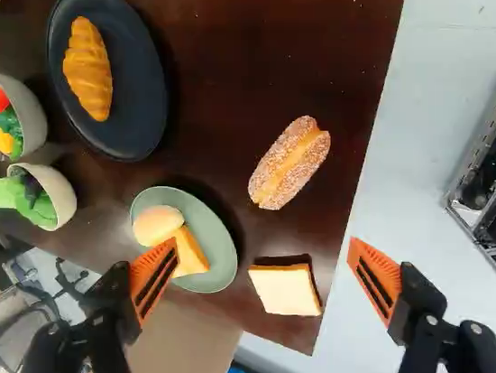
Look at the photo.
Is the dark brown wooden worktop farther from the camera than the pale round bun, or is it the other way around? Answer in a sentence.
Of the dark brown wooden worktop and the pale round bun, the more remote from the camera is the pale round bun.
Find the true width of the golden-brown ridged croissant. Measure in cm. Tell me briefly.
Edge to edge, the golden-brown ridged croissant spans 6.5 cm.
